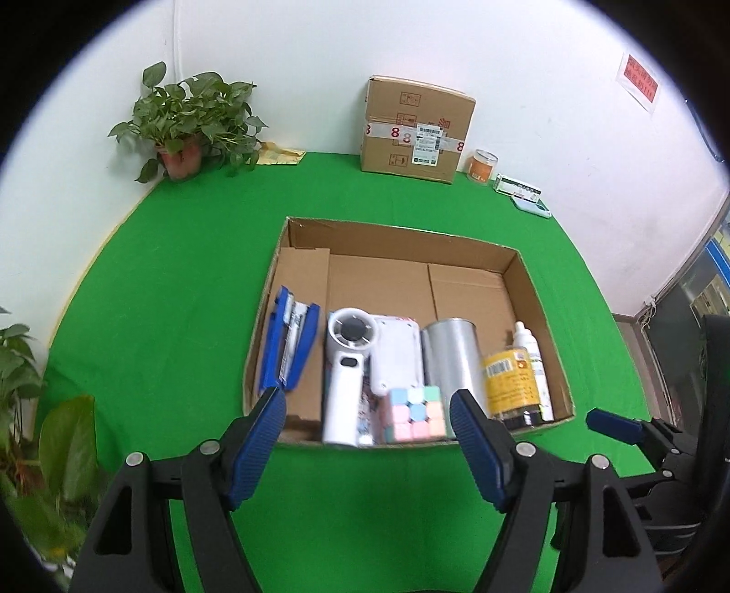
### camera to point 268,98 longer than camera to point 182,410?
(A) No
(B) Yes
(B)

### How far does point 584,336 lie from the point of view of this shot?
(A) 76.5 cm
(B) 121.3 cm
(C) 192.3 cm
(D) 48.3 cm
(D)

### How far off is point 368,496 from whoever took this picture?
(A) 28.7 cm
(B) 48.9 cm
(A)

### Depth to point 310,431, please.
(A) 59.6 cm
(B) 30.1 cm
(B)

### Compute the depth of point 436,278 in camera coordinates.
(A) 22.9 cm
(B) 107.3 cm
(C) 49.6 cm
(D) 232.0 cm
(C)

